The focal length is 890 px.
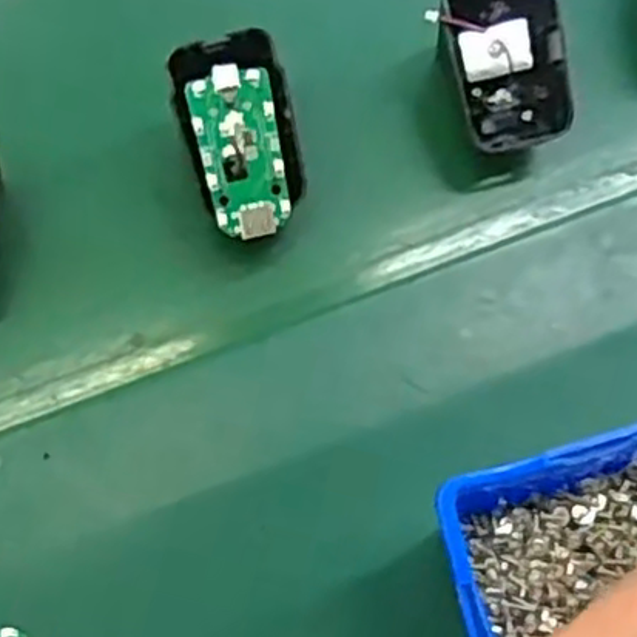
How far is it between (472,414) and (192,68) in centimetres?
17.2

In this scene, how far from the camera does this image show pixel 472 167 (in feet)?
1.340

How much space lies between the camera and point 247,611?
1.051ft

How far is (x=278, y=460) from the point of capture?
1.109 ft

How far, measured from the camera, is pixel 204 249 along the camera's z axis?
383mm

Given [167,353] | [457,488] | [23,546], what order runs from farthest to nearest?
[167,353] → [23,546] → [457,488]

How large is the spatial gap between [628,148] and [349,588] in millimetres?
223

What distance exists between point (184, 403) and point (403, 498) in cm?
9.3

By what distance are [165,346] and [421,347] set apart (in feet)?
0.338

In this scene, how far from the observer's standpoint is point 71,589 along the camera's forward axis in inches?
12.41

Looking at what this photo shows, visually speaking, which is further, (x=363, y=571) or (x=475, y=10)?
(x=475, y=10)

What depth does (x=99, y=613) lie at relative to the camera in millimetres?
314

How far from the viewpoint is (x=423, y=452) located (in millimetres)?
345

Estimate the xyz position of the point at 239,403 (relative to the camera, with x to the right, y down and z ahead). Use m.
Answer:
(-0.031, 0.034, 0.351)

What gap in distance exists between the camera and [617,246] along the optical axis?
0.387m

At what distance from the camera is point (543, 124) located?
0.395m

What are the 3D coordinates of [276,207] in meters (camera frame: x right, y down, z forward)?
(-0.017, -0.042, 0.362)

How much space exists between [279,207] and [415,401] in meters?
0.093

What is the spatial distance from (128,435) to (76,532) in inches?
1.71

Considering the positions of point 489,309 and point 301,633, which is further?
point 489,309

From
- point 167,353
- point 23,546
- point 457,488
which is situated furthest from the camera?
point 167,353

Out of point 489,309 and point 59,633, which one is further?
point 489,309

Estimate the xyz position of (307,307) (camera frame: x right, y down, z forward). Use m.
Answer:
(-0.005, -0.003, 0.369)
